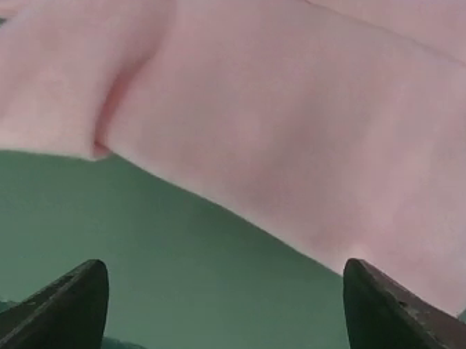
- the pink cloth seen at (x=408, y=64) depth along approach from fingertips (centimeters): 5.4
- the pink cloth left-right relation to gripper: right
